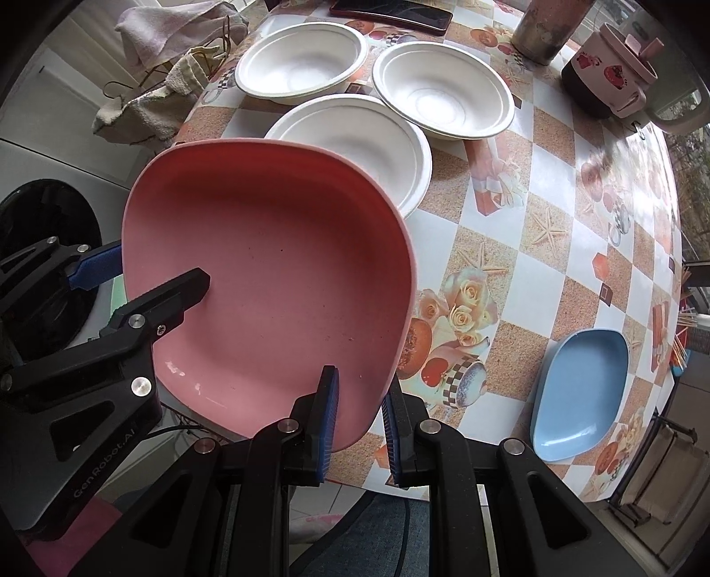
How far away from the viewer does pixel (258, 186) sit?
approx. 10.5 cm
Which is the closer of the two, the pink plate at (274, 284) or the blue plate at (585, 390)?
the pink plate
Could you estimate how far pixel (325, 389) is from the camera?
approx. 9.9 cm
Depth of pixel (150, 312) from the viewer?
approx. 8.8 cm
From the camera, how far is pixel (337, 254)?
approx. 11.8 cm
In this picture, how far from the camera is pixel (533, 165)?
approx. 21.0 cm
